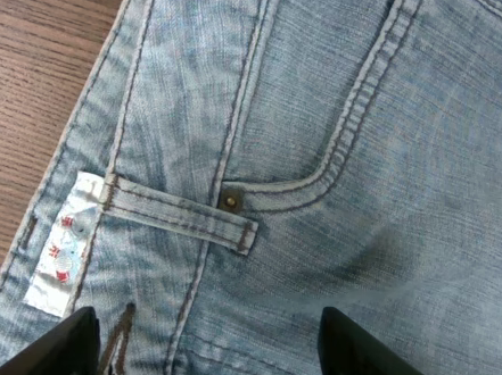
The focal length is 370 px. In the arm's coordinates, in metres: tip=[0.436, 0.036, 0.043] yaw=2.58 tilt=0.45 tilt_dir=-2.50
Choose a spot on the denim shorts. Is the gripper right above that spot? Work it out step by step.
Denim shorts: at (319, 133)
Spot straight below the gripper: (189, 278)
Offset right in the picture: about 0.053 m
Offset up in the picture: about 0.057 m
Picture right, in the arm's axes = (cos(yaw), sin(yaw)) = (cos(2.58), sin(2.58)) = (-0.846, 0.533)
Picture up, in the arm's axes = (-sin(yaw), cos(yaw)) = (-0.533, -0.846)
Move = offset right * picture right + offset up * picture up = 0.053 * (-0.846, 0.533) + 0.057 * (-0.533, -0.846) = (-0.075, -0.020) m
Goal = tip + move = (0.436, 0.036) + (-0.075, -0.020) = (0.361, 0.016) m
Distance to move = sqrt((-0.075)^2 + (-0.020)^2) = 0.078 m
Lined up (within 0.02 m)? 0.078 >= 0.02, so no
